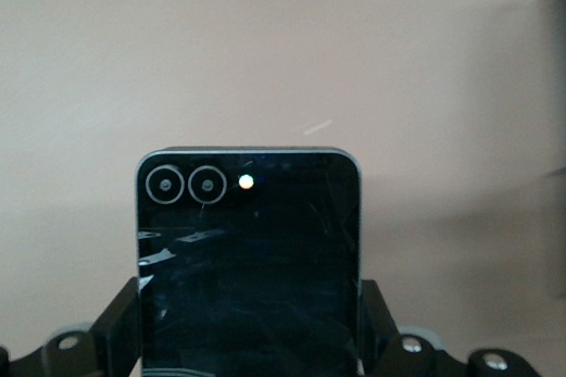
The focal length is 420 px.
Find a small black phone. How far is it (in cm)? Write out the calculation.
Location: (249, 230)
Edges: (139, 272), (359, 272)
Size in the image = 359 - 139 = 220 px
Real size ≈ 7.1 cm
Depth = focal length × real size / size in the image = 420 × 7.1 / 220 = 13.6 cm
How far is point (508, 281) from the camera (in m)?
0.30
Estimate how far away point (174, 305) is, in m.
0.14
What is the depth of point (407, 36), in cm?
30.0
